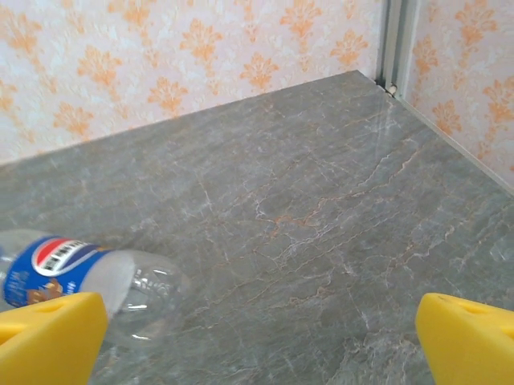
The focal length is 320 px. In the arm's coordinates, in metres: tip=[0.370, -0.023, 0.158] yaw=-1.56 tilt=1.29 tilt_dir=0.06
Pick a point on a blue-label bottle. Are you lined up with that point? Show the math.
Blue-label bottle: pixel (52, 266)
Spot straight below the gripper: below the picture
Error right in the picture ≈ -0.174 m
Error up in the picture ≈ 0.089 m
Picture right, in the arm's axes = (cos(yaw), sin(yaw)) = (cos(-1.56), sin(-1.56)) = (0.011, -1.000)
Picture up, in the arm's axes = (-sin(yaw), cos(yaw)) = (1.000, 0.011)
Move = error right × picture right + error up × picture up = -0.174 × (0.011, -1.000) + 0.089 × (1.000, 0.011) = (0.087, 0.175) m
New position = tip + move = (0.370, -0.023) + (0.087, 0.175) = (0.457, 0.152) m
Distance to move = √(0.087² + 0.175²) = 0.195 m
Lined up (within 0.02 m)? 0.195 ≥ 0.02, so no
